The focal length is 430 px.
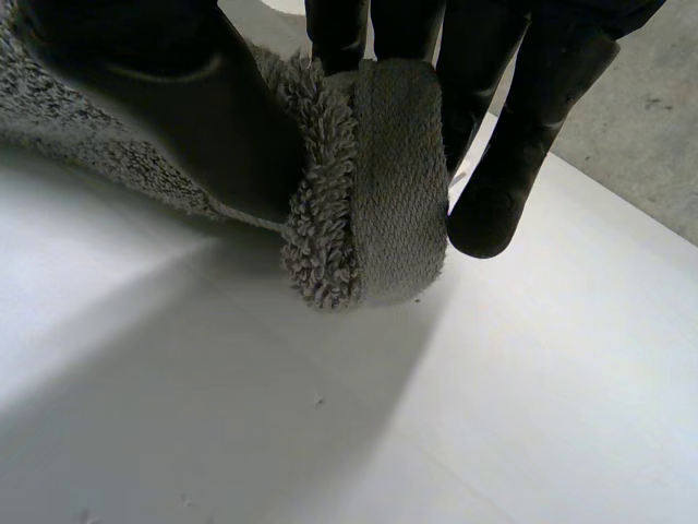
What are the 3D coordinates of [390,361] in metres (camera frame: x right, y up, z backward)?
(0.016, -0.036, -0.150)

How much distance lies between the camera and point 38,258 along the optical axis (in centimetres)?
12.0

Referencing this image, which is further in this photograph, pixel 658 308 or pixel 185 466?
pixel 658 308

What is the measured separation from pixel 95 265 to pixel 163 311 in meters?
0.024

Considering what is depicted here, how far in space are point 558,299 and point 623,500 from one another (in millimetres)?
110

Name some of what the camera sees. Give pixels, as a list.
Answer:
- hem (393, 185)

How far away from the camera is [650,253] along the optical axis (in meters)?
0.400

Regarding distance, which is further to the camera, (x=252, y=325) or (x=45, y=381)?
(x=252, y=325)

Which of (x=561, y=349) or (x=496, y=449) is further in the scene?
(x=561, y=349)

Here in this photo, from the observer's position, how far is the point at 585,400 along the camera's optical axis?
18.3cm

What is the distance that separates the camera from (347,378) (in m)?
0.136

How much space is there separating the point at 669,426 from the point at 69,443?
23.8 centimetres

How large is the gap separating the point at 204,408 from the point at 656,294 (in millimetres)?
341

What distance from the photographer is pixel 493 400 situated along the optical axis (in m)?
0.159

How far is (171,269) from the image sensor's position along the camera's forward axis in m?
0.136

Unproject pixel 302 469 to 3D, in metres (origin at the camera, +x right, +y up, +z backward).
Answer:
(-0.011, -0.055, -0.111)

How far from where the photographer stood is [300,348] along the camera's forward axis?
13.8cm

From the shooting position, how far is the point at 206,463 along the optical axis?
10.2 centimetres
